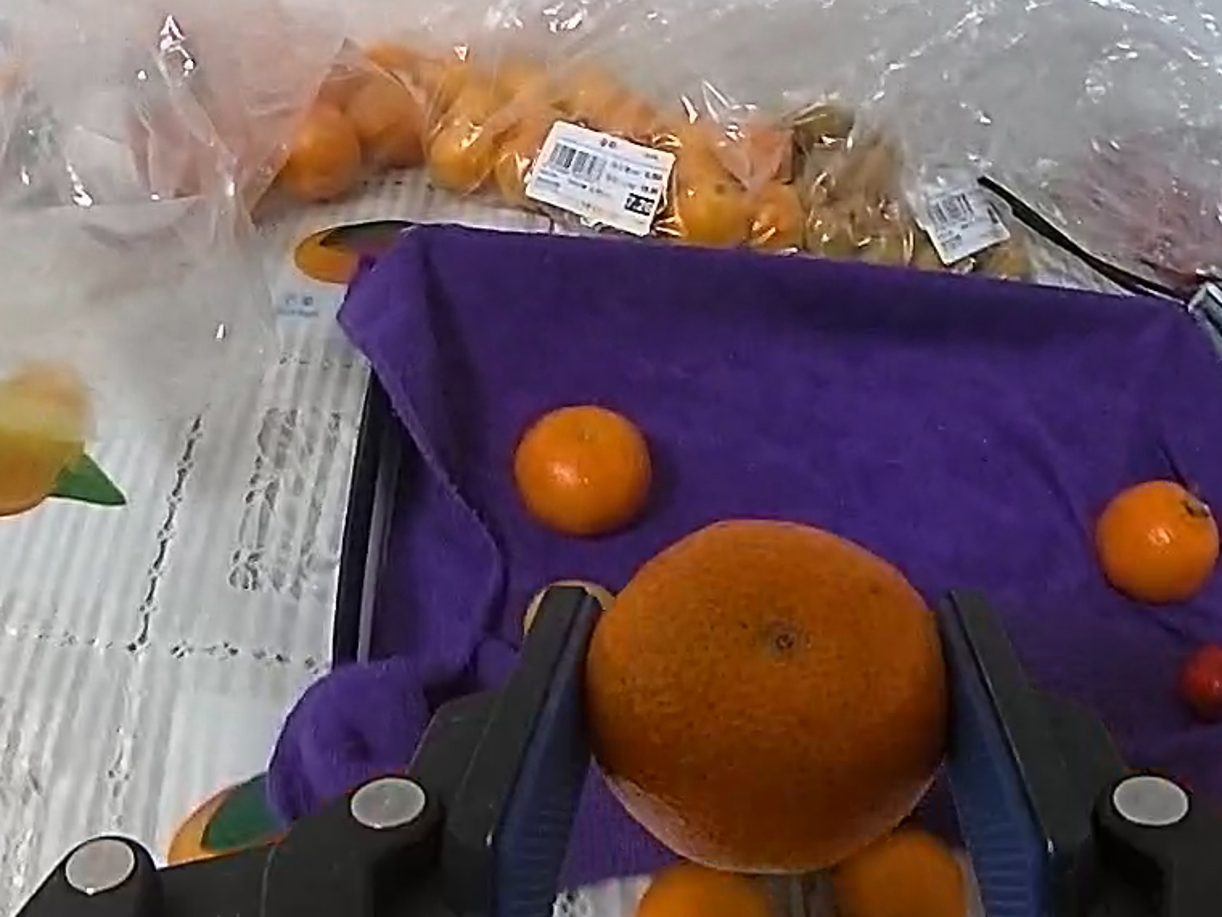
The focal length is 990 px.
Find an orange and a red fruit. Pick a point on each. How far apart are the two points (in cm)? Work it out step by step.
Orange: at (767, 665), depth: about 9.8 cm
Red fruit: at (1214, 679), depth: about 28.0 cm
Offset across the image: about 16.1 cm
Depth offset = 28.0 - 9.8 = 18.2 cm
Straight-line distance = sqrt(offset across the image^2 + depth offset^2) = sqrt(16.1^2 + 18.2^2) = 24.3 cm
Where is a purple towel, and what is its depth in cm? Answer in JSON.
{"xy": [955, 425], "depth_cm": 37.0}
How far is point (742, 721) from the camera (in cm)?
9.6
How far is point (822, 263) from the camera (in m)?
0.371
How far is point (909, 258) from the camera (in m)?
0.418
